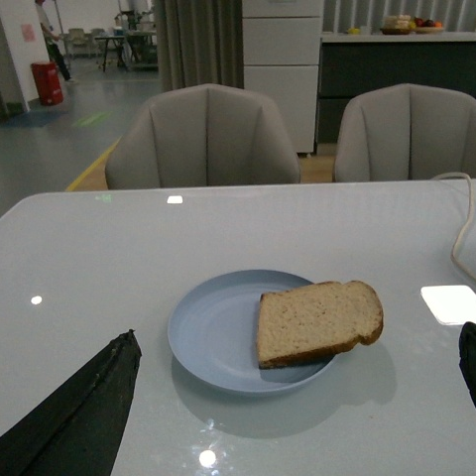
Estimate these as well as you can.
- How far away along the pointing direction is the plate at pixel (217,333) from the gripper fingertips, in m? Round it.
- 0.27 metres
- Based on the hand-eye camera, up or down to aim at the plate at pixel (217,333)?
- down
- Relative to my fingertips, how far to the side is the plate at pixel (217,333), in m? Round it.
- 0.05 metres left
